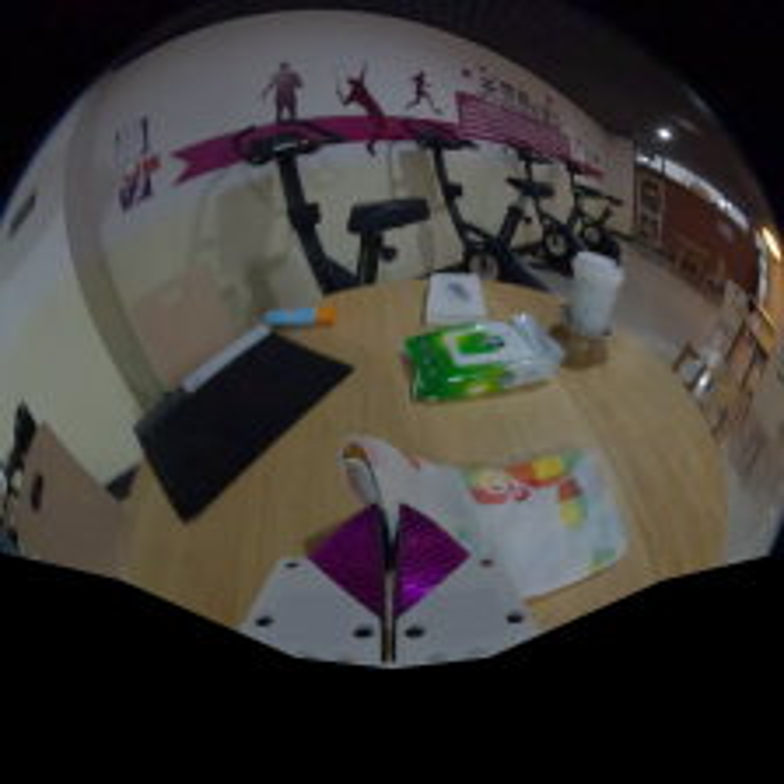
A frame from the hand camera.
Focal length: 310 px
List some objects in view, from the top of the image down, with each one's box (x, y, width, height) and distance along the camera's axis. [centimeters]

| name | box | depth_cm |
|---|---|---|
| black exercise bike | [234, 119, 196, 175] | 84.2 |
| black exercise bike | [402, 119, 151, 171] | 179.9 |
| black exercise bike | [508, 140, 80, 136] | 252.5 |
| black exercise bike | [560, 158, 63, 104] | 308.2 |
| white paper cup | [570, 252, 53, 84] | 36.0 |
| wooden chair | [133, 266, 105, 126] | 96.5 |
| white small box | [424, 273, 62, 53] | 54.2 |
| green wet wipes package | [402, 315, 162, 84] | 38.9 |
| black clipboard | [133, 332, 221, 190] | 34.8 |

